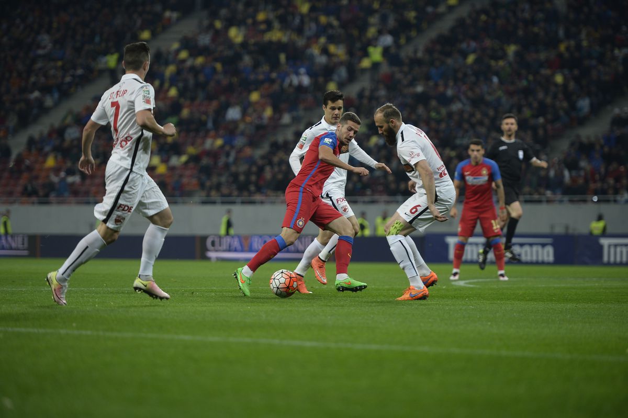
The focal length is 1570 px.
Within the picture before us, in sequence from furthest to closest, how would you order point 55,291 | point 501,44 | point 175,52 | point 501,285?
1. point 175,52
2. point 501,44
3. point 501,285
4. point 55,291

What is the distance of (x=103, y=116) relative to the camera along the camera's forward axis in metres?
15.7

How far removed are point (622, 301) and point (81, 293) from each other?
6.50 metres

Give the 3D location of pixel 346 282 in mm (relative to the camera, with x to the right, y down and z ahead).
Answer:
(389, 871, 18687)

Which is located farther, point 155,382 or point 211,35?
point 211,35

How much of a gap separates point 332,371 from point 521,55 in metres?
51.9

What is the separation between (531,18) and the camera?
61.3m

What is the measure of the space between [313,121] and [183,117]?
6.71m

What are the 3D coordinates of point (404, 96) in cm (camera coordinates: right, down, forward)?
(349, -433, 6044)

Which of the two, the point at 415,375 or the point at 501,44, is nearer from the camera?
the point at 415,375

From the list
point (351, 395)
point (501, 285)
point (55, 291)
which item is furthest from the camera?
point (501, 285)

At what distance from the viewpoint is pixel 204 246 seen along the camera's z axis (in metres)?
55.6

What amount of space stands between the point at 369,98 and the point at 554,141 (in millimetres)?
8660

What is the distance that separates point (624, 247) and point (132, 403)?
4124 centimetres

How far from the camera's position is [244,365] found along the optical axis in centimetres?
859

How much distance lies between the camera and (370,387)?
7.54 m

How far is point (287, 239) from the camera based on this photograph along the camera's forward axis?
17906 millimetres

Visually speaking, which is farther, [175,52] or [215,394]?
[175,52]

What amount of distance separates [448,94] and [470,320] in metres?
45.9

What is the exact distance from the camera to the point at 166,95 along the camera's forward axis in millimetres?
71375

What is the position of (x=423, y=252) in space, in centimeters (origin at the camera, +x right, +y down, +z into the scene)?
(351, 141, 5056)

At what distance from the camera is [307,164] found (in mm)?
18703

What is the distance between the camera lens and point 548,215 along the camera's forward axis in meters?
52.0
